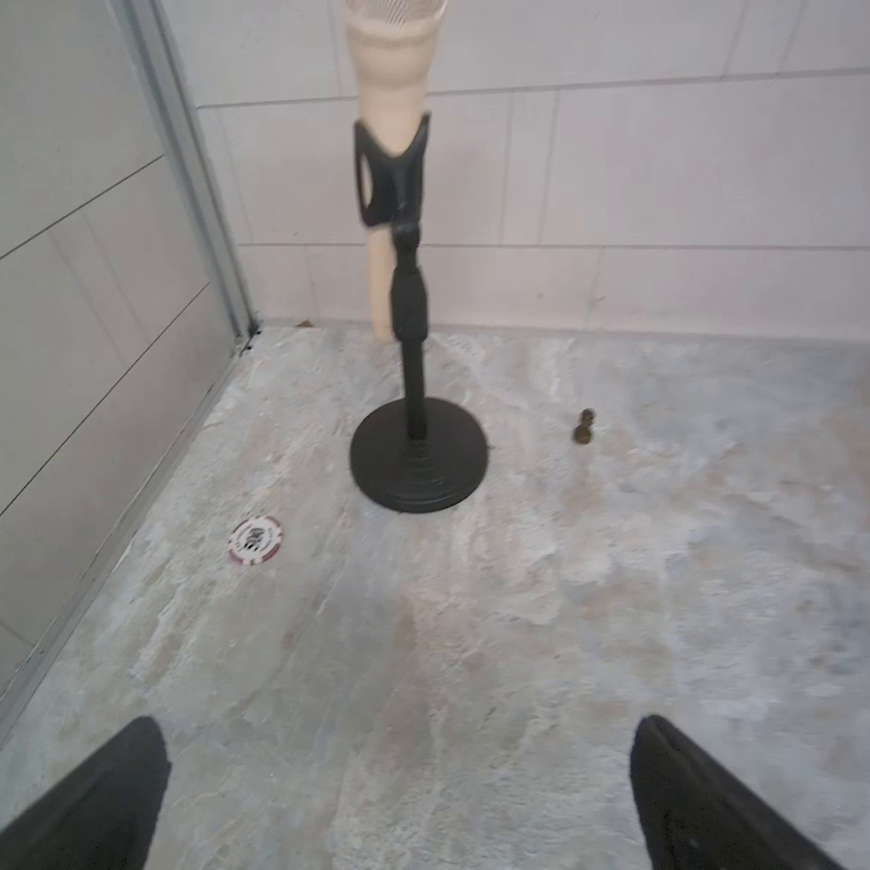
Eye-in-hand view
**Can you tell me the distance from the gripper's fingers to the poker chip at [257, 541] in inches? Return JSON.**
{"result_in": 11.4}

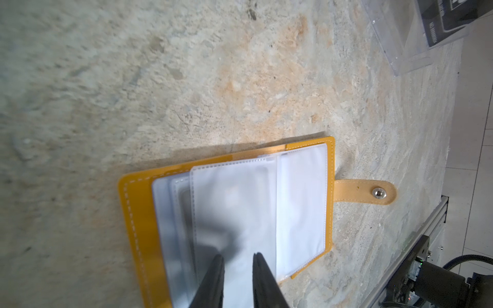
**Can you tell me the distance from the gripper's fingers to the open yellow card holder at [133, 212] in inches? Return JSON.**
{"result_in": 2.3}

